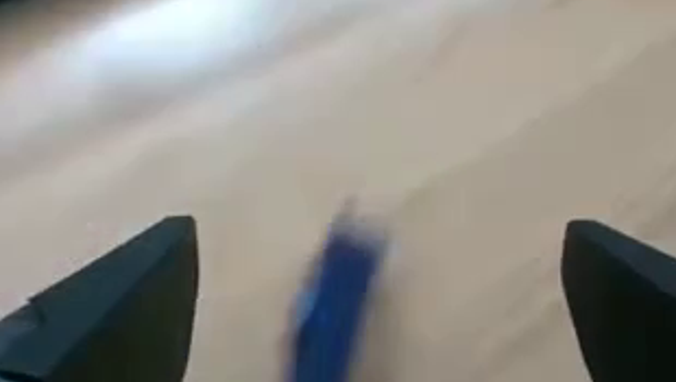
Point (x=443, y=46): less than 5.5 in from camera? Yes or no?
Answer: No.
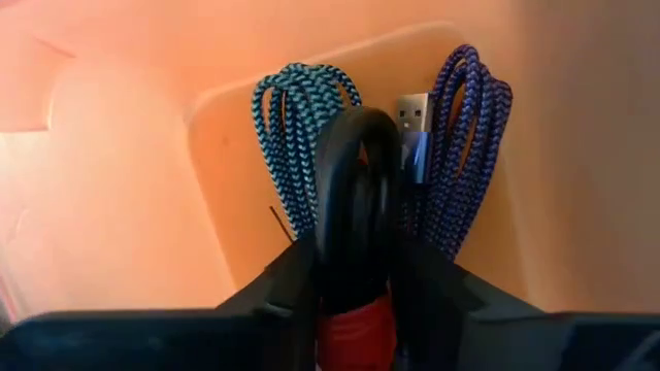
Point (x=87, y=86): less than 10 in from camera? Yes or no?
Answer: Yes.
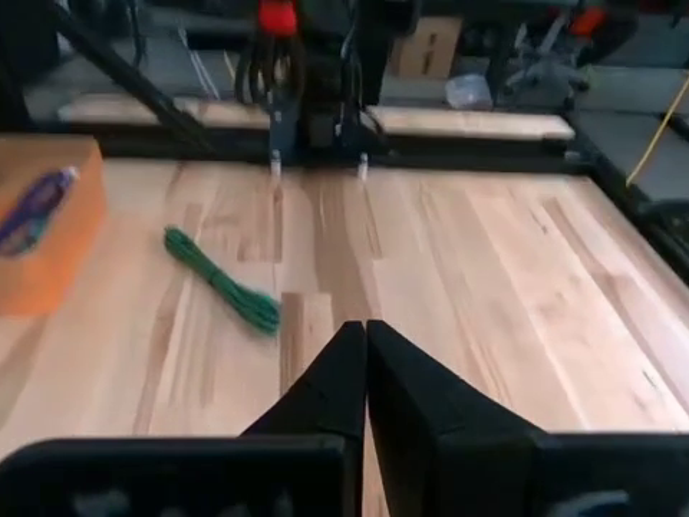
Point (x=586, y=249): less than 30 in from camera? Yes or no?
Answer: Yes.
